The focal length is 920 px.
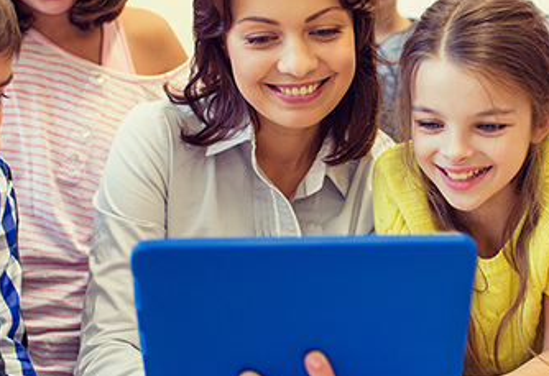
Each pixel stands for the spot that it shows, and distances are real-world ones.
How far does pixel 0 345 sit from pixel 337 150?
0.61 m

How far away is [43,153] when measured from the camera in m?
1.46

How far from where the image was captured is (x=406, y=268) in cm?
99

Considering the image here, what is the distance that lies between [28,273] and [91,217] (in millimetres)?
143

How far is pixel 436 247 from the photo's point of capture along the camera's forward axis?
0.97 meters

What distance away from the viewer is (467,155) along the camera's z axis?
1133mm

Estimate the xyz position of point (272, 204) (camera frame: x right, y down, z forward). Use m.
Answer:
(0.00, 0.02, 1.32)

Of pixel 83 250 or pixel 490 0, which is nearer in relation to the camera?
pixel 490 0

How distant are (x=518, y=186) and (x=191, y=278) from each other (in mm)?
437

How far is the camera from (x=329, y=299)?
1026mm

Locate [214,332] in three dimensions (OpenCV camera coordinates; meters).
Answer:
(-0.07, 0.17, 1.06)

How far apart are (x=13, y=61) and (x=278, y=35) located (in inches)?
18.0

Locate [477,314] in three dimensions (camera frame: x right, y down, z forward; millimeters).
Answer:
(269, 168, 1212)

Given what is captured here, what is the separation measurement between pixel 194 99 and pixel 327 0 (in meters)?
0.25

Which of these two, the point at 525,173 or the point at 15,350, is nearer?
the point at 525,173

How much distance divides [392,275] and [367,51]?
384mm

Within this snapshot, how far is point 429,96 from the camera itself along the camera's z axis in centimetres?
115

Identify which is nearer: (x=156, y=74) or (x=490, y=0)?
(x=490, y=0)

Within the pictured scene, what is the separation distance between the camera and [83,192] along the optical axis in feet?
4.68

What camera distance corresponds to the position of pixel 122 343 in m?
1.34

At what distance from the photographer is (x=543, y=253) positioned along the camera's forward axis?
1.16 m
